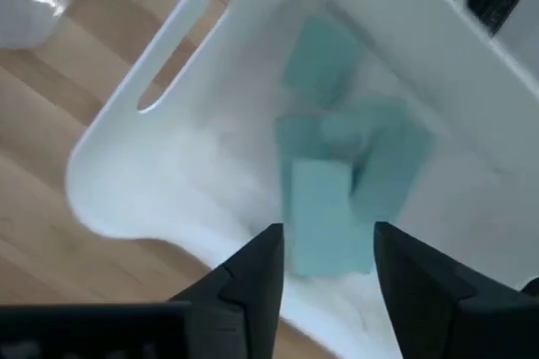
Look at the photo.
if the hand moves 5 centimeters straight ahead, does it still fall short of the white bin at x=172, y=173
Yes.
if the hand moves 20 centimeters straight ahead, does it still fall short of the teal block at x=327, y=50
No.
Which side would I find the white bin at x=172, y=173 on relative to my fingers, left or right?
I'm going with left.
